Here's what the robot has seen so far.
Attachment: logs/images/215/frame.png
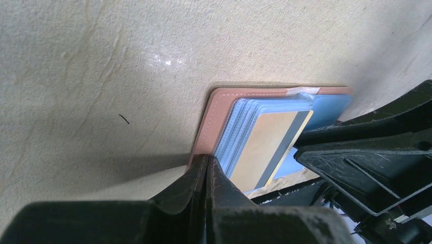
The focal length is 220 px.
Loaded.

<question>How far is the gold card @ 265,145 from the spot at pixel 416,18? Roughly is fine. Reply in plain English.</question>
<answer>~7 inches</answer>
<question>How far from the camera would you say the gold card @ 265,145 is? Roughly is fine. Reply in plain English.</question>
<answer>Roughly 6 inches from the viewpoint.</answer>
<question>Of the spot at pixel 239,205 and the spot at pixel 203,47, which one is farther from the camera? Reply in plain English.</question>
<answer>Looks like the spot at pixel 203,47.</answer>
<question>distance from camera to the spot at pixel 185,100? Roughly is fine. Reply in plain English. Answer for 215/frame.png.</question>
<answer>The spot at pixel 185,100 sits about 4 inches away.</answer>
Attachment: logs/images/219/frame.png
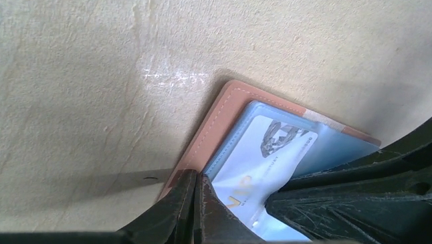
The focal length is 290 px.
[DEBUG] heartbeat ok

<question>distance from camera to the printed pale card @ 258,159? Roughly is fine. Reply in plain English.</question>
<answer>Roughly 6 inches.</answer>
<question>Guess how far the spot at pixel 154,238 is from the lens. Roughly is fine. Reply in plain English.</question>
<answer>It's about 3 inches away.</answer>
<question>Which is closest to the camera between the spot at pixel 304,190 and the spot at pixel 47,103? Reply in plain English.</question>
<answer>The spot at pixel 47,103 sits closer.</answer>
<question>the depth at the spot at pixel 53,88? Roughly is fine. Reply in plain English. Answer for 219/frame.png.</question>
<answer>Roughly 4 inches.</answer>
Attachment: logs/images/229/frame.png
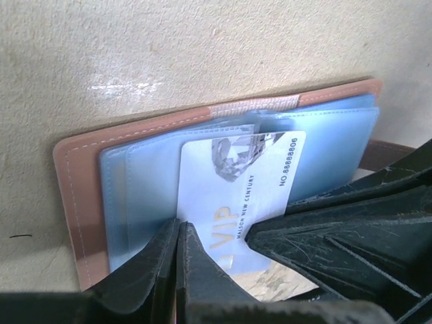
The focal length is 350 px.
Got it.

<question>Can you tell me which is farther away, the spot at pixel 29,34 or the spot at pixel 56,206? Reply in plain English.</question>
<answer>The spot at pixel 56,206 lies farther out.</answer>
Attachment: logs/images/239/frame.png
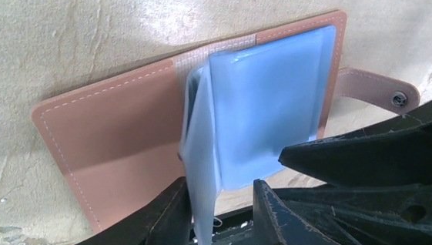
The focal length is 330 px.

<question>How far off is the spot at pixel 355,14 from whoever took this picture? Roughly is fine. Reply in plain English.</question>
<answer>Roughly 7 inches.</answer>
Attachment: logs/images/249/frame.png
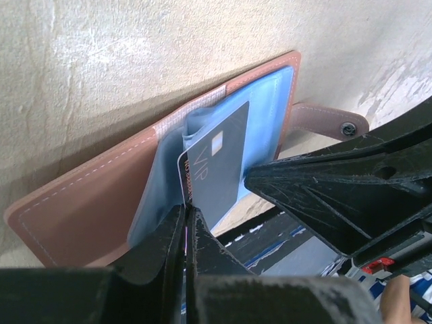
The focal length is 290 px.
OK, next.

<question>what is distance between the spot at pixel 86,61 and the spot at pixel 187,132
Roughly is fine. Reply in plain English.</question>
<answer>approx 2 inches</answer>
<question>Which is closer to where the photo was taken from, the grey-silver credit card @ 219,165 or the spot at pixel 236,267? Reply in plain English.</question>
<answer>The closer one is the spot at pixel 236,267.</answer>
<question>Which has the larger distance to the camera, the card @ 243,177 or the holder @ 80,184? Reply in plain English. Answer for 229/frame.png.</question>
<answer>Farther: the card</answer>
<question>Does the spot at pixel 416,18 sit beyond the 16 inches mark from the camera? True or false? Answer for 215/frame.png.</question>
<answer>False</answer>
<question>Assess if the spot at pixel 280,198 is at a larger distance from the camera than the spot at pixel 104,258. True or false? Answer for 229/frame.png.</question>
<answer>True</answer>
